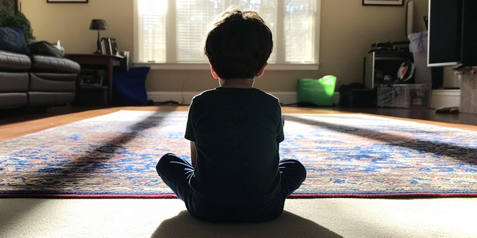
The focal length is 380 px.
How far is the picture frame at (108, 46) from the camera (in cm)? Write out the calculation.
Opposite edges: (108, 37), (108, 54)
Physical span ≈ 21.0 cm
Span in pixels = 54 - 37 = 17 px
Depth = focal length · physical span / span in pixels = 380 · 21.0 / 17 = 469.4 cm
